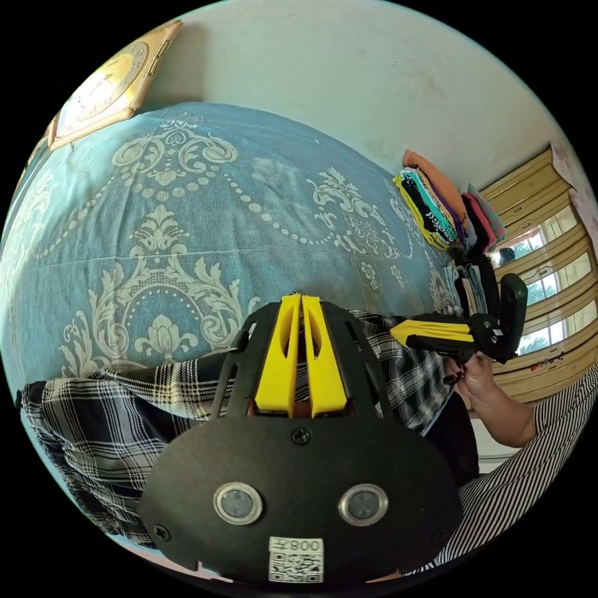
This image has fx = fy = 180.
Q: Farther one, the surface at [424, 235] or the surface at [197, 204]?
A: Of the two, the surface at [424, 235] and the surface at [197, 204], the farther is the surface at [424, 235].
Q: Could you estimate how far the surface at [286, 455] is from the camera? Use centimetres.
A: The estimated depth of the surface at [286, 455] from the camera is 4 centimetres.
Q: Would the surface at [267, 167] be more than 59 centimetres from the camera in this shot?
A: Nope
Q: Let me check the distance from the surface at [373, 321] to the surface at [267, 167]. Use centimetres.
A: The surface at [373, 321] and the surface at [267, 167] are 41 centimetres apart.
Q: Quick sanity check: the surface at [440, 372] more than 30 centimetres out from the camera?
A: Yep
Q: Between the surface at [373, 321] and the surface at [227, 308], which is at greater depth?
A: Of the surface at [373, 321] and the surface at [227, 308], the more distant from the viewpoint is the surface at [373, 321].
Q: Estimate how far the surface at [227, 308] lies from the surface at [197, 204] in the physical scene. Use centimetres.
A: The Euclidean distance from the surface at [197, 204] to the surface at [227, 308] measures 18 centimetres.
